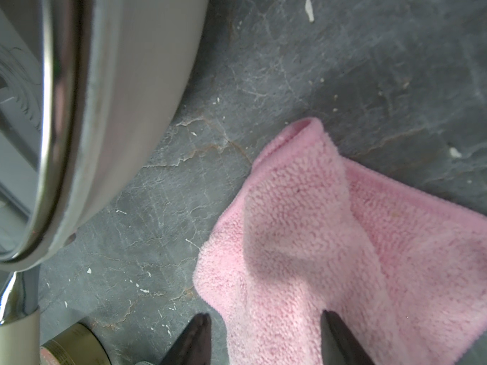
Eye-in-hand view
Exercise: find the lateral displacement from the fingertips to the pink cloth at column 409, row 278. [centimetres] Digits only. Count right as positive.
+6.4

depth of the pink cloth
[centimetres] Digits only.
10.7

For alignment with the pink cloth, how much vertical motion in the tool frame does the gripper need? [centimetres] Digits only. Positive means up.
+0.6

